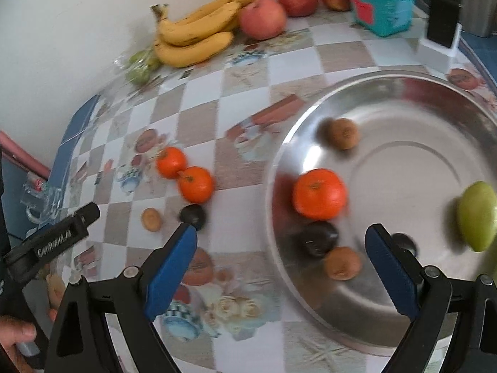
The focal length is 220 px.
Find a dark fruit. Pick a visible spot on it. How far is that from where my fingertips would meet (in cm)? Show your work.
Where the fingertips would meet: pixel (281, 225), depth ≈ 12.9 cm
Dark fruit: pixel (318, 239), depth ≈ 14.9 cm
Forward = object depth - fingertip depth = 14.9 - 12.9 = 2.0 cm
Right of the fingertips ≈ 2.7 cm
Down from the fingertips ≈ 1.7 cm
Total distance = √(forward² + right² + down²) = √(2.0² + 2.7² + 1.7²) = 3.8 cm
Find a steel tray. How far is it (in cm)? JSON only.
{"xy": [460, 118], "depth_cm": 15.6}
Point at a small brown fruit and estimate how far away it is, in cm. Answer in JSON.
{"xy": [151, 220], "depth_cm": 19.9}
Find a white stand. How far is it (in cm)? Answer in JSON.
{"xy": [436, 55], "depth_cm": 18.7}
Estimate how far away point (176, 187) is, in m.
0.23
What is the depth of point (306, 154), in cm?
18.9
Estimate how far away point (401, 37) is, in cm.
23.9
